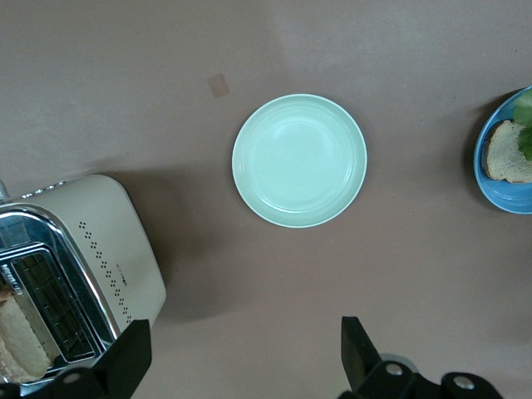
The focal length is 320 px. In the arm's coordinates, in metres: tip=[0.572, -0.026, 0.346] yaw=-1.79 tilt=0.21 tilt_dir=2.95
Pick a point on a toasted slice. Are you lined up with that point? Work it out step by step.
Toasted slice: pixel (17, 344)
Spot straight below the gripper: (259, 176)
Offset right in the image: about -0.255 m
Offset up in the image: about -0.129 m
Image right, in the arm's axes = (cos(yaw), sin(yaw)) = (cos(-1.79), sin(-1.79)) = (-0.217, -0.976)
Image up, in the arm's axes = (-sin(yaw), cos(yaw)) = (0.976, -0.217)
Move = offset right * image right + offset up * image up = -0.255 * (-0.217, -0.976) + (-0.129) * (0.976, -0.217) = (-0.071, 0.277) m
New position = tip + move = (0.572, -0.026) + (-0.071, 0.277) = (0.501, 0.251) m
Length of the move = sqrt((-0.071)^2 + 0.277^2) = 0.286 m
Lined up (within 0.02 m)? 0.286 >= 0.02, so no
